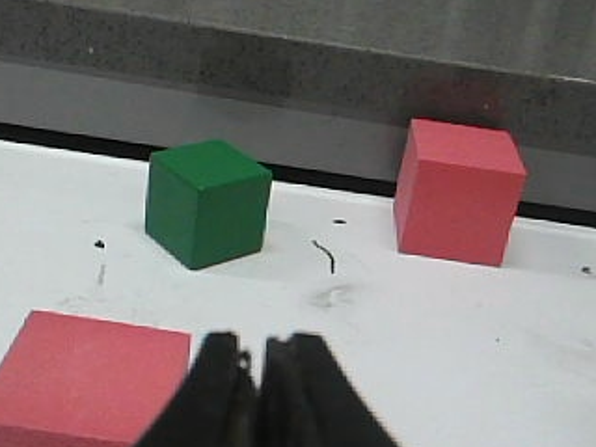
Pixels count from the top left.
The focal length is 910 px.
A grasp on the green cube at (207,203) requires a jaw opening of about 6.5 cm.
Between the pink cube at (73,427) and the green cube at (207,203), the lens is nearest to the pink cube.
